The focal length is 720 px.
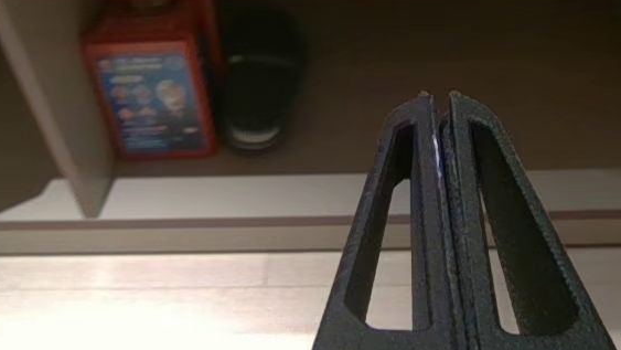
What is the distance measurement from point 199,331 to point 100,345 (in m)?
0.120

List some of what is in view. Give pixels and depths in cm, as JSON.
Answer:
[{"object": "shoe shelf", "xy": [338, 195], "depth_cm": 94.1}]

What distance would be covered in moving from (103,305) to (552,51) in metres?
0.749

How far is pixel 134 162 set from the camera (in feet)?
3.331

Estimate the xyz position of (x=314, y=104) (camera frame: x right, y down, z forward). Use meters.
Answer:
(0.009, -0.105, 1.061)

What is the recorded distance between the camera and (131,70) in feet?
2.995

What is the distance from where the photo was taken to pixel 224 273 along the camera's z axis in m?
0.969

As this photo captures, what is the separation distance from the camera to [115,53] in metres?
0.900

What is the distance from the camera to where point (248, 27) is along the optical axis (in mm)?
1073

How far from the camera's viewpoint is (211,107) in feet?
3.247

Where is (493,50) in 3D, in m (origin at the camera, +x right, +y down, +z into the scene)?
(0.289, -0.197, 1.107)

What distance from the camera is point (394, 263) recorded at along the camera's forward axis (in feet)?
3.041

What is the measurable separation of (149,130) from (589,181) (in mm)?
582

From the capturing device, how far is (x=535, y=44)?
1.111 m
